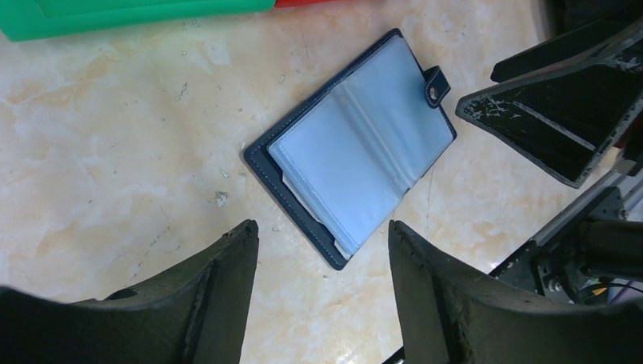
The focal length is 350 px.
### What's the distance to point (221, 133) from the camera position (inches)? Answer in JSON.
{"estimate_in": 8.0}

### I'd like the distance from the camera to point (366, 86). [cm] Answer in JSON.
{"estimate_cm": 24.5}

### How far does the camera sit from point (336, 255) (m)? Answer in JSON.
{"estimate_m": 0.236}

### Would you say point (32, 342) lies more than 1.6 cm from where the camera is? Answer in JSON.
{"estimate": true}

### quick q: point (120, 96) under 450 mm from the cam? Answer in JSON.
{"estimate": true}

